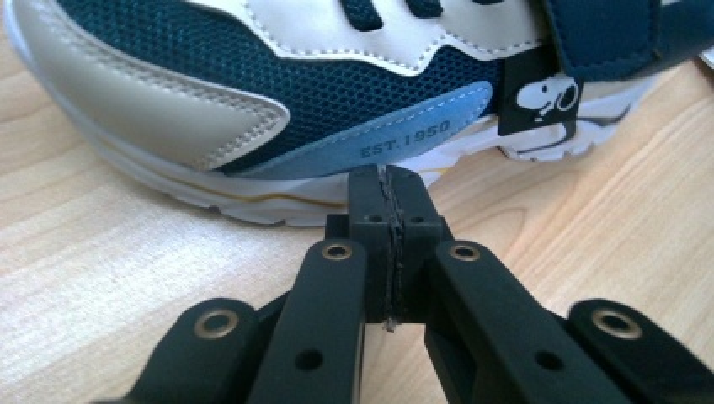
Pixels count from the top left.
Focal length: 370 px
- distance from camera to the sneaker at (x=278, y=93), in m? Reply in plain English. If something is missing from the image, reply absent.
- Close to 0.086 meters.
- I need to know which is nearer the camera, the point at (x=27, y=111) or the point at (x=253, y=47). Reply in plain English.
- Looks like the point at (x=253, y=47).
